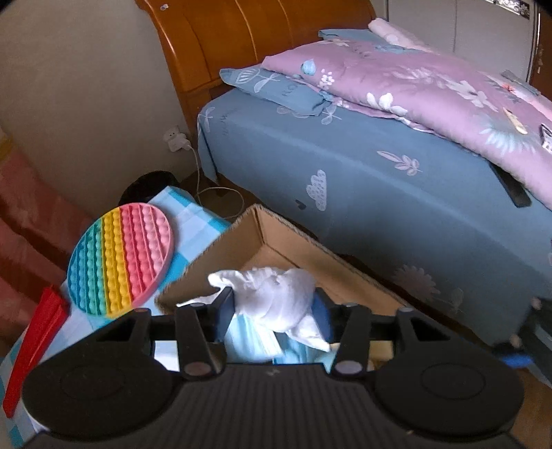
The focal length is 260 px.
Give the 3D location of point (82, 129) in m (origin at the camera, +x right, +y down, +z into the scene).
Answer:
(-0.718, -0.387, 0.709)

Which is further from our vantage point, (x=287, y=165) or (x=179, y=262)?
(x=287, y=165)

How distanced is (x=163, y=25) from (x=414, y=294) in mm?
1194

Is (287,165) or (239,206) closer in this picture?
(287,165)

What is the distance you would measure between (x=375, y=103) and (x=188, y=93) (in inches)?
25.73

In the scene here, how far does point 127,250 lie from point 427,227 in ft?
1.928

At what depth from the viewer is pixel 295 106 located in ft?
2.439

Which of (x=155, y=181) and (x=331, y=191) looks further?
(x=155, y=181)

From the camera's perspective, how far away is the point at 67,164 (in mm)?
723

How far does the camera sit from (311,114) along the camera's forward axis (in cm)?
72.4

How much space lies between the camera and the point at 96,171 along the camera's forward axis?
33.19 inches

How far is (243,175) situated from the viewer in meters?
0.923

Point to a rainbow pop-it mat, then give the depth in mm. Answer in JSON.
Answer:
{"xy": [121, 259], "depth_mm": 318}

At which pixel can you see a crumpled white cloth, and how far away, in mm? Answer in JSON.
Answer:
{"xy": [276, 297], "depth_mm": 144}

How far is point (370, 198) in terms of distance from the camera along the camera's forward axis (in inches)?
22.95

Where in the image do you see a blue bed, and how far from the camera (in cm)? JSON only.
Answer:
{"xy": [380, 173], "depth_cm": 53.9}

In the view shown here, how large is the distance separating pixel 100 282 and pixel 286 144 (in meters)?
0.561

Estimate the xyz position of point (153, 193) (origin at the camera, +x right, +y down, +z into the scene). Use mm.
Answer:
(-497, -157, 974)

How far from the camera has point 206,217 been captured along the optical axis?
362 mm

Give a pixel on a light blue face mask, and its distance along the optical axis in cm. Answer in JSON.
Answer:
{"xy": [255, 340], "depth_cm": 20.9}

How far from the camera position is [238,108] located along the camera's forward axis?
812 millimetres

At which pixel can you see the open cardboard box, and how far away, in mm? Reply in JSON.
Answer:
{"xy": [293, 242], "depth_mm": 249}
